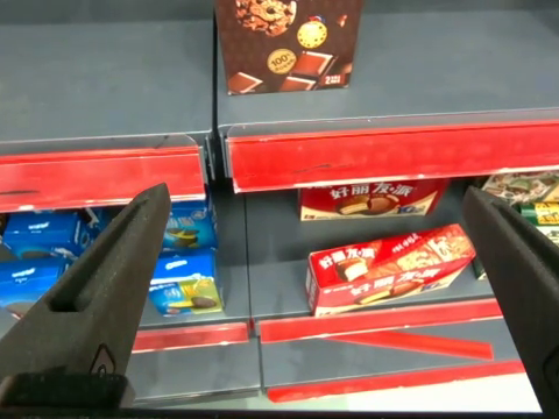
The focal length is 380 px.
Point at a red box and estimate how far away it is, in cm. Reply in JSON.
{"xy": [365, 274], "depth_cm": 56.0}
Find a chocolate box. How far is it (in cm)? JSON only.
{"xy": [287, 36], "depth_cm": 28.3}
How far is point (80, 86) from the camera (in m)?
0.30
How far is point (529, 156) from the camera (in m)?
0.31
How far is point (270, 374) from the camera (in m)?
0.86
